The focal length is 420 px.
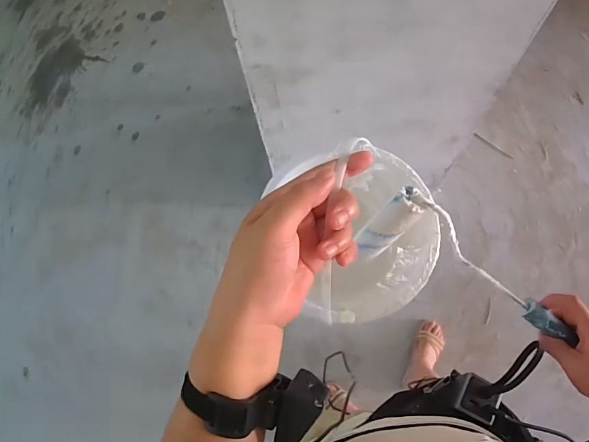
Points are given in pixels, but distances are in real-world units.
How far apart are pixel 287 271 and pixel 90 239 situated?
5.038 feet

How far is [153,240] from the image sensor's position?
5.293 ft

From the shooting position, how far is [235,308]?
10.39 inches

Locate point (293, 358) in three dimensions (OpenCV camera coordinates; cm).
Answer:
(-0.8, 43.7, 129.0)

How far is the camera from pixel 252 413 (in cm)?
28.1

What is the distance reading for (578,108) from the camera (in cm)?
154.8

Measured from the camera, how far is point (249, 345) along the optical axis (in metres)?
0.273

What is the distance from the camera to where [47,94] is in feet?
5.757

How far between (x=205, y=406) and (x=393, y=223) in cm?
22.2

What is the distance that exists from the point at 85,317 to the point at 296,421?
150.8 cm

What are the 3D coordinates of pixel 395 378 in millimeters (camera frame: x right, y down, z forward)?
(350, 548, 1362)

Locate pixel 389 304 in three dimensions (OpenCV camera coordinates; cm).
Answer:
(9.2, 8.1, 39.5)

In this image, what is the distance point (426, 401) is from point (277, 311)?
25.8cm

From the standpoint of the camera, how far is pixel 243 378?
10.86 inches

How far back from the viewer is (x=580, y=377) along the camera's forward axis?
0.335m

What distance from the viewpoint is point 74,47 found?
6.023 feet
